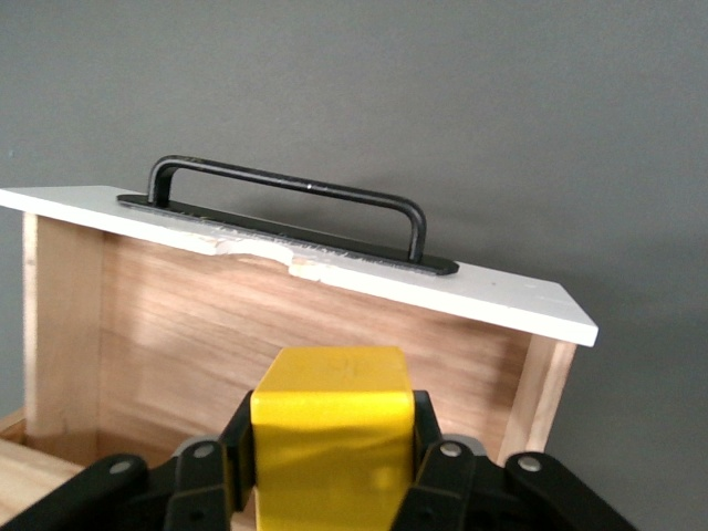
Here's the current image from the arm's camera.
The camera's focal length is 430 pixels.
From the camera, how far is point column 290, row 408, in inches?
4.9
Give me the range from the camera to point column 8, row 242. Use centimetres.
46.9
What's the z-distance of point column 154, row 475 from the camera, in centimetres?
11.4
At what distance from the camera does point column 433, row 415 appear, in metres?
0.138
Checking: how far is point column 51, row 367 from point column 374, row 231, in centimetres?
25.9
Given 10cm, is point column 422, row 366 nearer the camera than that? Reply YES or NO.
NO
